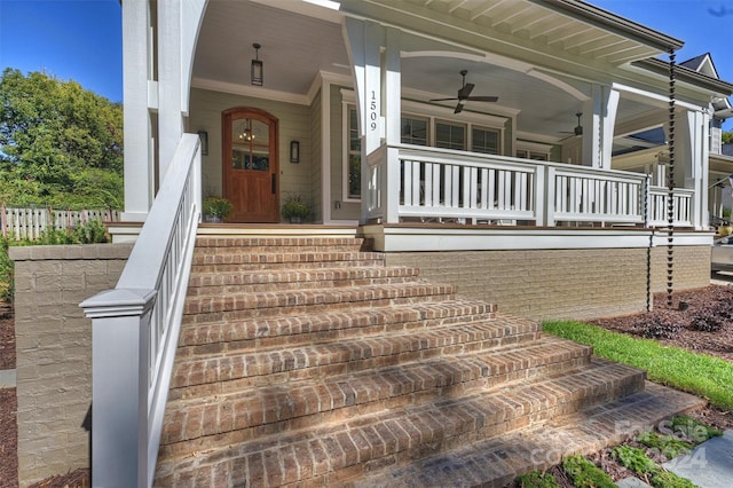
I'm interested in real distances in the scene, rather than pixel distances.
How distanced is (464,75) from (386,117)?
2.82m

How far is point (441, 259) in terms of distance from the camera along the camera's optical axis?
418cm

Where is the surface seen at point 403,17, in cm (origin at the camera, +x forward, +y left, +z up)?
(451, -49, 296)

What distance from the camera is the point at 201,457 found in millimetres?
1687

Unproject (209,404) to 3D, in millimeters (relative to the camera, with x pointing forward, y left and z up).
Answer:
(1882, 859, -878)

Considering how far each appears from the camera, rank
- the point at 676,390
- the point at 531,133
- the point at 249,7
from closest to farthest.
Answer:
1. the point at 676,390
2. the point at 249,7
3. the point at 531,133

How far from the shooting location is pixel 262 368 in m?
2.09

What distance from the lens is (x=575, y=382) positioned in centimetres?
256

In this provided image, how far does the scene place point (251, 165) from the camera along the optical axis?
6680mm

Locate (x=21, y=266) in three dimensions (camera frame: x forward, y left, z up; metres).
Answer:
(1.93, 1.93, -0.13)

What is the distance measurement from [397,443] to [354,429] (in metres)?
0.26

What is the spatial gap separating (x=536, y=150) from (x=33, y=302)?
36.5 ft

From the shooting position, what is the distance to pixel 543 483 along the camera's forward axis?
5.77 feet

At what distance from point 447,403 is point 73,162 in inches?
957

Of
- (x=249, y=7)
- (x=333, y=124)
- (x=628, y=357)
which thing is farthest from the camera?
(x=333, y=124)

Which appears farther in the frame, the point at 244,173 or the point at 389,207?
the point at 244,173

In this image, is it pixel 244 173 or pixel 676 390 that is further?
pixel 244 173

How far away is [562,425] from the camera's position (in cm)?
226

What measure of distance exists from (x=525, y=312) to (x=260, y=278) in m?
3.56

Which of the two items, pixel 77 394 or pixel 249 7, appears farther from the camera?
pixel 249 7

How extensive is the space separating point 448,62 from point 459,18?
1.17 metres

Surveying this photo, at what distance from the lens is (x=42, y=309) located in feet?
6.48

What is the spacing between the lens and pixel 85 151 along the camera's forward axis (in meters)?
20.2
